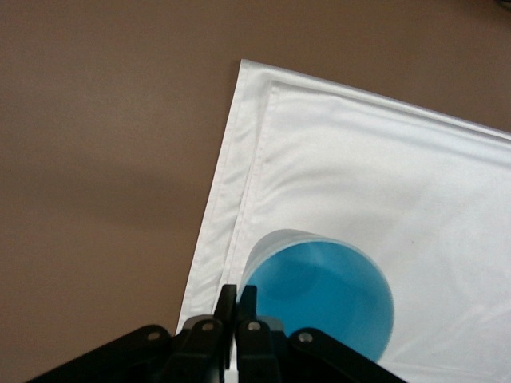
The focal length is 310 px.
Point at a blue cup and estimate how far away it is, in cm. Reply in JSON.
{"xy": [314, 281], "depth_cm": 22.1}
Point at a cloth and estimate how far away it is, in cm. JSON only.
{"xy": [402, 181], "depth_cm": 41.0}
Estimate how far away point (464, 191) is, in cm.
41.9
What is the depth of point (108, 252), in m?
0.401
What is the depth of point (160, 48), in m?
0.366
